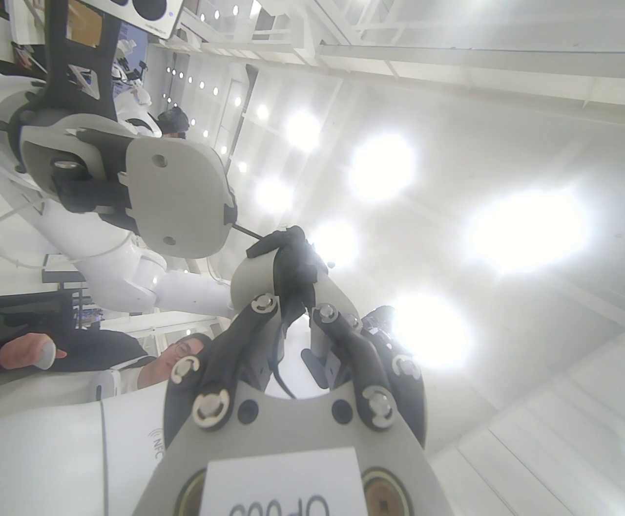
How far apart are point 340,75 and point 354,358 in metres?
5.861

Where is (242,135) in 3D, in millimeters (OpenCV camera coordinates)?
(-1457, -3022, 5455)

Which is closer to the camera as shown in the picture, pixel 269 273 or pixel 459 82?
pixel 269 273

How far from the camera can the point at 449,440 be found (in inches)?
166.24

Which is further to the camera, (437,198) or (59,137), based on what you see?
(437,198)

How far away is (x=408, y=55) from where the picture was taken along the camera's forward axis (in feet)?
12.680

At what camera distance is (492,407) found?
3.942 meters

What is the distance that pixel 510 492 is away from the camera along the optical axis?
380.5 cm

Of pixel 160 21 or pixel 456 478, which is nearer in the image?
pixel 160 21

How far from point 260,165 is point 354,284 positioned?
3.581 metres

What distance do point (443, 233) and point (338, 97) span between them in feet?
11.386

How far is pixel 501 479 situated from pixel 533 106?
6.339 metres

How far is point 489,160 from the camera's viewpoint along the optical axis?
3.682m

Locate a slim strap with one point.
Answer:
(248, 234)

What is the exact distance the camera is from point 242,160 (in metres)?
5.505

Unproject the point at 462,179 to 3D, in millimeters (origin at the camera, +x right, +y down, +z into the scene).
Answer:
(2864, -1355, 3850)

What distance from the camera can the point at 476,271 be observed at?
390.1cm

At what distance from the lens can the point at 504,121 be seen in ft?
11.707
